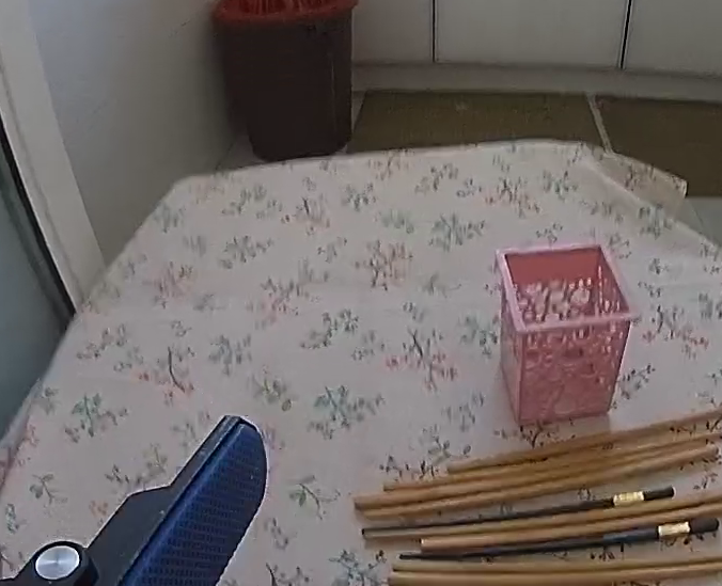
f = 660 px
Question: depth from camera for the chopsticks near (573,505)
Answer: 37.6 centimetres

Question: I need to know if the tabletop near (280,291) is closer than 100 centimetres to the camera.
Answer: yes

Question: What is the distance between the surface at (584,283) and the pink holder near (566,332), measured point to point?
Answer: 7.4 centimetres

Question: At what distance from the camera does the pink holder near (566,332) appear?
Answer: 37.1 centimetres

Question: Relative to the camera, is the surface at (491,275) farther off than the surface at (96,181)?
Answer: no

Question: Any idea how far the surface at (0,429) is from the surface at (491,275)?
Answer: 44.2 centimetres

